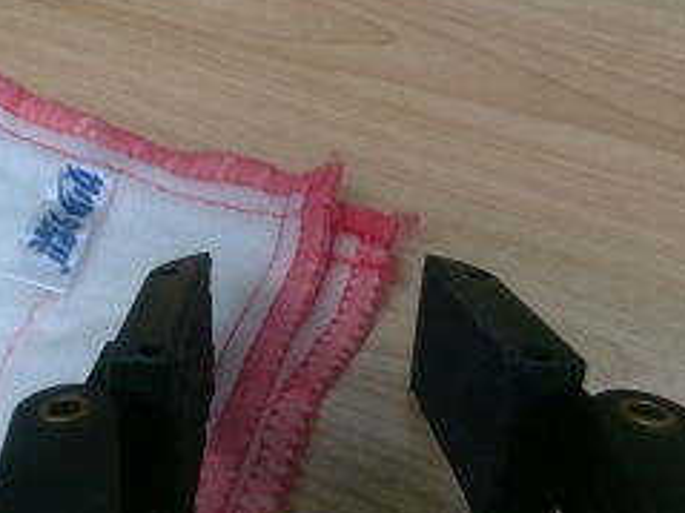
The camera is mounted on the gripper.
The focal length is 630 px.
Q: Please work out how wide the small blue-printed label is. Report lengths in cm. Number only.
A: 1.0
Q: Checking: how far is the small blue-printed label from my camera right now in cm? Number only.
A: 12.0
